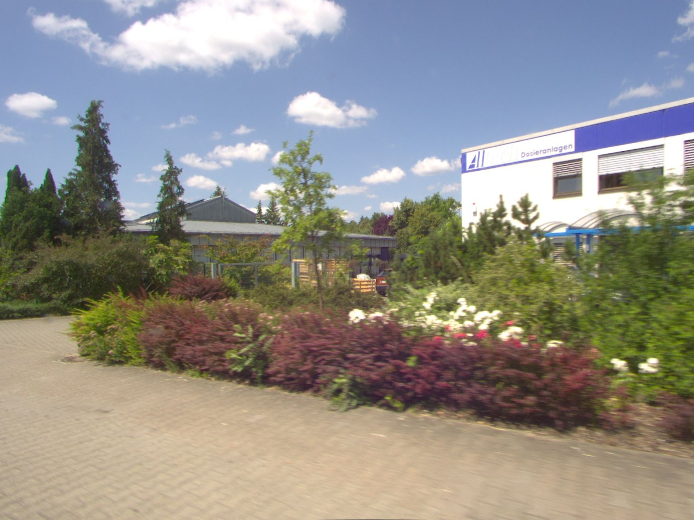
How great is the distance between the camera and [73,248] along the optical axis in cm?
1528

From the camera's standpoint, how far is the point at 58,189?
19685 millimetres

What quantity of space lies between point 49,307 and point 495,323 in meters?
14.7

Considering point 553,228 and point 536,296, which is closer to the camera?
point 536,296

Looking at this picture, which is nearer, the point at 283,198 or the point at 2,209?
the point at 283,198

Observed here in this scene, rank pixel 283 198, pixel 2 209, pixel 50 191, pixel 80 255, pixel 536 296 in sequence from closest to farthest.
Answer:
pixel 536 296 < pixel 283 198 < pixel 80 255 < pixel 2 209 < pixel 50 191

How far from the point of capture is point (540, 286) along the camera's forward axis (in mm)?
5795

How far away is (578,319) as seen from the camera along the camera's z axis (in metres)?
5.61

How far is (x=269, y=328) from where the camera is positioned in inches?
231

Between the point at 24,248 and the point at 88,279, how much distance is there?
138 inches

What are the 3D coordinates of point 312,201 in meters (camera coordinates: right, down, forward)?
(-0.63, -1.07, 8.18)

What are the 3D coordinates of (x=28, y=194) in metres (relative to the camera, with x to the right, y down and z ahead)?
(-12.47, -2.45, 17.54)

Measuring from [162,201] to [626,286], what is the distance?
19.9m

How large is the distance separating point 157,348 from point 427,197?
1815 inches

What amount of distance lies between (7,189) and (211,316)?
16.0 meters

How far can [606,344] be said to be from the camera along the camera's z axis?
5.63m

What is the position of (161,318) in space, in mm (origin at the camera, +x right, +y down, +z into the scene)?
(-2706, 822, 6384)

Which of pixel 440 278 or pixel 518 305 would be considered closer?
pixel 518 305

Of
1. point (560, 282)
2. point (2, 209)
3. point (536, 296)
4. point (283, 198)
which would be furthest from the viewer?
point (2, 209)

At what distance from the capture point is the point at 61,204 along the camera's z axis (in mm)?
18217

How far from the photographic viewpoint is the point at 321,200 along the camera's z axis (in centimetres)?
847

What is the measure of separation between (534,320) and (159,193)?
19.6m

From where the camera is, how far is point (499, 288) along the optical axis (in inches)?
244
